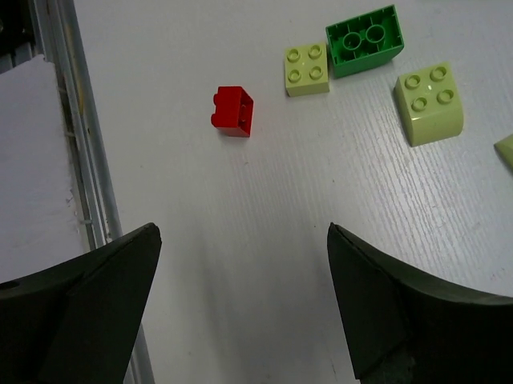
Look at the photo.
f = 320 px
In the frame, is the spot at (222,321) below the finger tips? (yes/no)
Yes.
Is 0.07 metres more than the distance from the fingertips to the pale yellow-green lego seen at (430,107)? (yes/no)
No.
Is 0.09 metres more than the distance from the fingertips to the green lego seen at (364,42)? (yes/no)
No.
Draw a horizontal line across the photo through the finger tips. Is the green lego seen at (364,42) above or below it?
Above.
